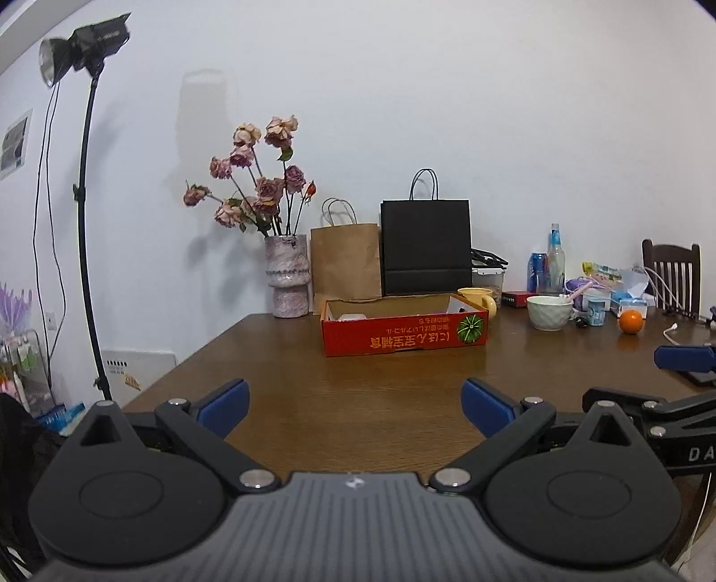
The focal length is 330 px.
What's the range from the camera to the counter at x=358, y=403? 0.435 metres
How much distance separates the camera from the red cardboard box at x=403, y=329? 0.620 metres
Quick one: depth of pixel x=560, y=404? 0.369 metres
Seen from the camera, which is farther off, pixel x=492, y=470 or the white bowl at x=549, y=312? The white bowl at x=549, y=312
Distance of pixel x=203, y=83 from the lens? 0.947 metres
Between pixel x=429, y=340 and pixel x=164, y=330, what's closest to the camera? Pixel x=429, y=340
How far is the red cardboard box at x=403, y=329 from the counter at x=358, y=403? 0.220 metres
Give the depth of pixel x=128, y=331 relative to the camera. 1.116 metres
